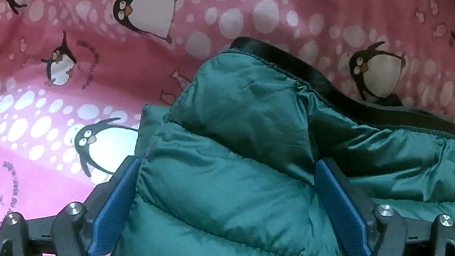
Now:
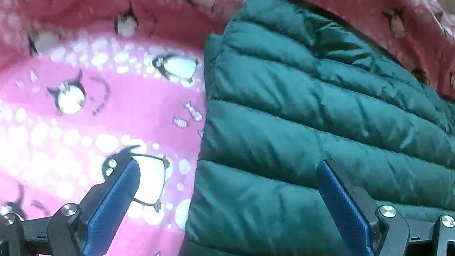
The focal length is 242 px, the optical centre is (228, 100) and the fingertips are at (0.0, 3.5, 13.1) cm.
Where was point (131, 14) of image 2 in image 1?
[66, 49]
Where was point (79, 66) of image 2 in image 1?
out of view
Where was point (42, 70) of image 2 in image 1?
out of view
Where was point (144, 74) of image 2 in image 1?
[59, 164]
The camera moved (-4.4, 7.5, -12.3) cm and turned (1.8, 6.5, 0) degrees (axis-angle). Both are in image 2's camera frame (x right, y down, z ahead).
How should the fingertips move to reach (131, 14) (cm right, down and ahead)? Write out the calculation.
Same point in image 1: (66, 49)
Lens distortion: too large to triangulate
Estimated depth: about 29.7 cm
Right of the camera: about -13.2 cm
Down from the camera: about -11.7 cm
Offset = (right, down, depth) - fingertips = (-13.2, -11.7, 29.7) - (0.0, 3.5, 13.1) = (-13.2, -15.2, 16.6) cm
Between the fingers? no
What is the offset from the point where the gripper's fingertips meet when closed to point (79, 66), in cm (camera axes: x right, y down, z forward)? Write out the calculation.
Same point in image 1: out of view, so can't triangulate
Estimated depth: about 23.0 cm
Right of the camera: about -16.5 cm
Down from the camera: about -3.7 cm
Offset = (right, down, depth) - fingertips = (-16.5, -3.7, 23.0) - (0.0, 3.5, 13.1) = (-16.5, -7.2, 9.9) cm
Between the fingers? no
